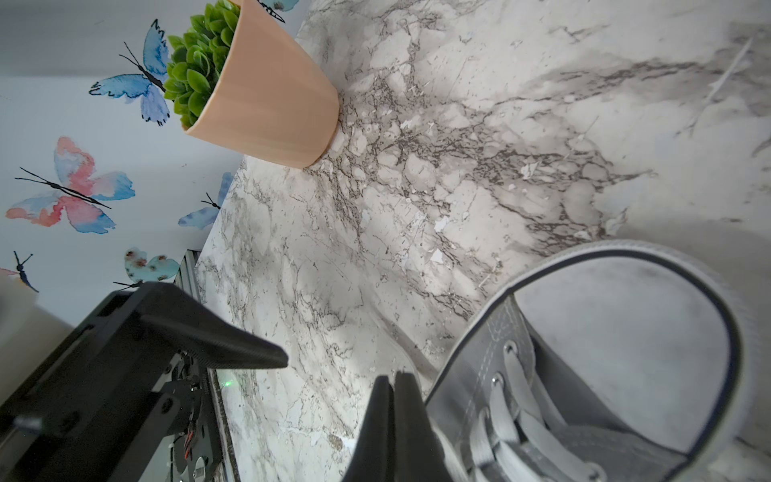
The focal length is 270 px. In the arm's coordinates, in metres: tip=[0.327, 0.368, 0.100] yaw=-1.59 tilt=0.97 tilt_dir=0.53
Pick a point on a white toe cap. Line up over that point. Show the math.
White toe cap: at (626, 333)
Going straight down, the gripper lands at: (462, 373)
Error right in the picture ≈ 0.070 m
Error up in the picture ≈ 0.019 m
Picture right, in the arm's axes = (cos(yaw), sin(yaw)) = (cos(-1.59), sin(-1.59)) = (-0.019, -1.000)
Picture up, in the arm's axes = (-sin(yaw), cos(yaw)) = (1.000, -0.019)
Move = error right * picture right + error up * picture up = 0.070 * (-0.019, -1.000) + 0.019 * (1.000, -0.019) = (0.018, -0.070) m
Target = tip + move = (0.327, 0.368) + (0.018, -0.070) = (0.345, 0.298) m
Distance to move = sqrt(0.018^2 + (-0.070)^2) = 0.072 m
Lined up already (within 0.02 m)? 0.072 >= 0.02, so no
